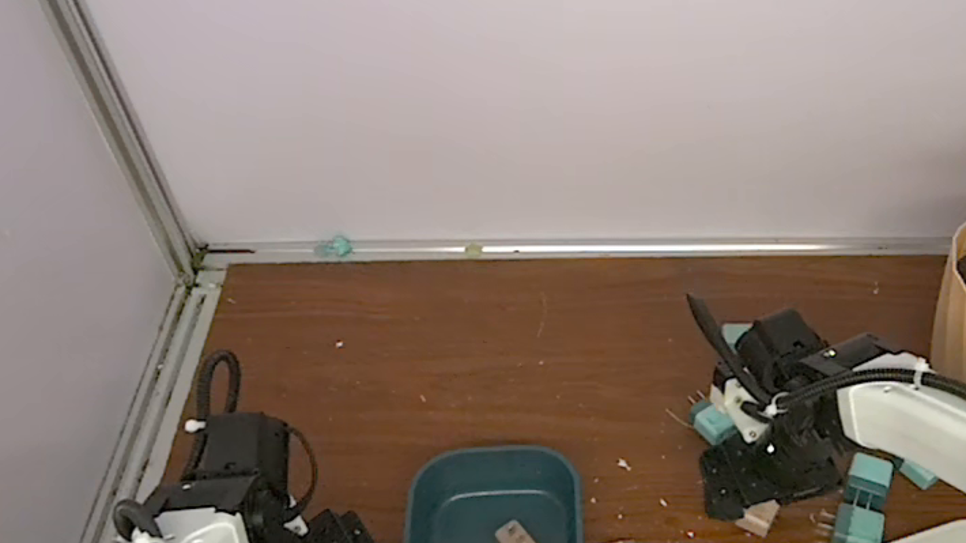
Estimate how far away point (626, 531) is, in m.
0.987
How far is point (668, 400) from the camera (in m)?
1.082
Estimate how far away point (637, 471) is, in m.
1.036
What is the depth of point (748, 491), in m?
0.878
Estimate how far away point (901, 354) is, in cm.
73.0
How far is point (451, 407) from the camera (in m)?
1.092
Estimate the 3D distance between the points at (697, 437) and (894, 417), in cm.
40.3
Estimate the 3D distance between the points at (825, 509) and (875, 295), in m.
0.319
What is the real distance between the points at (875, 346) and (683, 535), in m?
0.322
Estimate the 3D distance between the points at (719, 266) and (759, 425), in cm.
36.6
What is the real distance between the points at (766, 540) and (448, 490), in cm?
32.1
